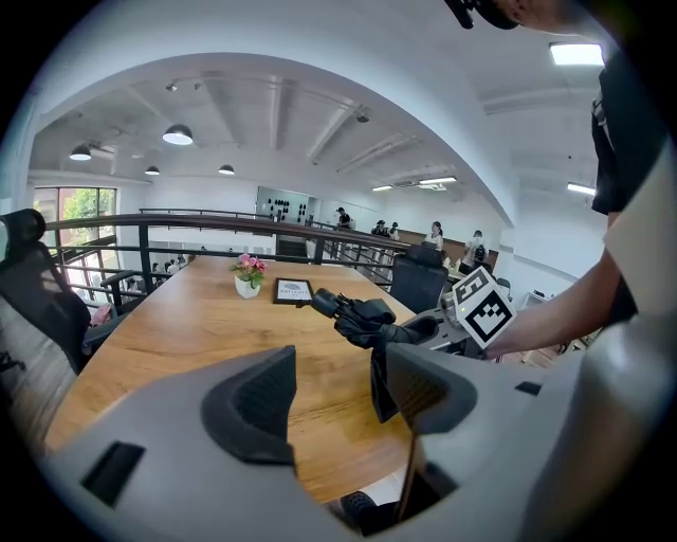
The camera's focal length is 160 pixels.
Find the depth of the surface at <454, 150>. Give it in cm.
126.7 cm
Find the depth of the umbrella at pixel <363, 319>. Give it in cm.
24.0 cm
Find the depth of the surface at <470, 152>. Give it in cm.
138.8 cm
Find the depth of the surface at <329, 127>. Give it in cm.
317.4 cm
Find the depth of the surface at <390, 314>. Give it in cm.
24.1 cm
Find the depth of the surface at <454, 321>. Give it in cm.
19.1 cm
